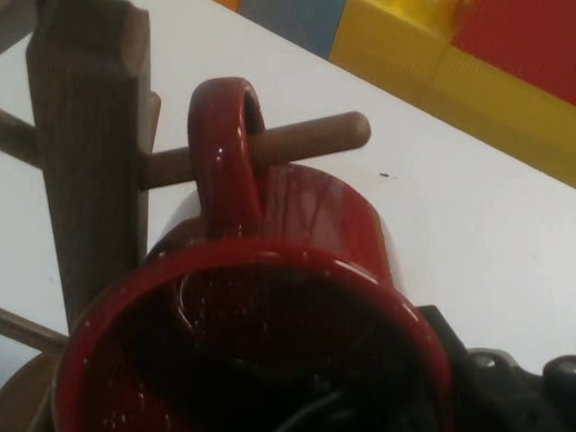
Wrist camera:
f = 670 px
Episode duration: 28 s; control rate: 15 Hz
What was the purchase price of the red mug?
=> The price of the red mug cannot be determined from the photo.
How far from the camera would you say the post @ (84, 154) is? In cm, please.
=> 15.3 cm
Quick one: depth of the spot at pixel (531, 360)? In cm, please.
=> 49.1 cm
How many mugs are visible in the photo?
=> One mug.
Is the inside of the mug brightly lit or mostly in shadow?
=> The inside of the mug is mostly in shadow.
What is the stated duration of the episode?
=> The stated duration of the episode is 28 s.
So how far is the post @ (84, 154) from the spot at pixel (531, 360)? In cm, please.
=> 42.3 cm
